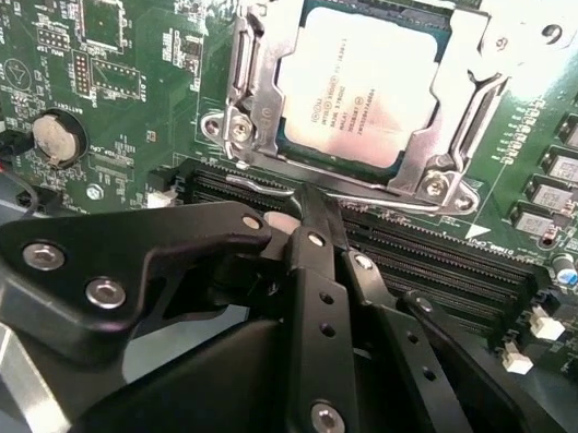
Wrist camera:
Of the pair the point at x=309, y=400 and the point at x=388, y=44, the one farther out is the point at x=388, y=44.
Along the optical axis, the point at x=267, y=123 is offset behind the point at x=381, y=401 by 69 mm.
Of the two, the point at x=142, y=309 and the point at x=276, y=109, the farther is the point at x=276, y=109.
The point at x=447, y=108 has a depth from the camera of 134 mm.
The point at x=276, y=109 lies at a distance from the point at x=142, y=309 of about 94 mm.
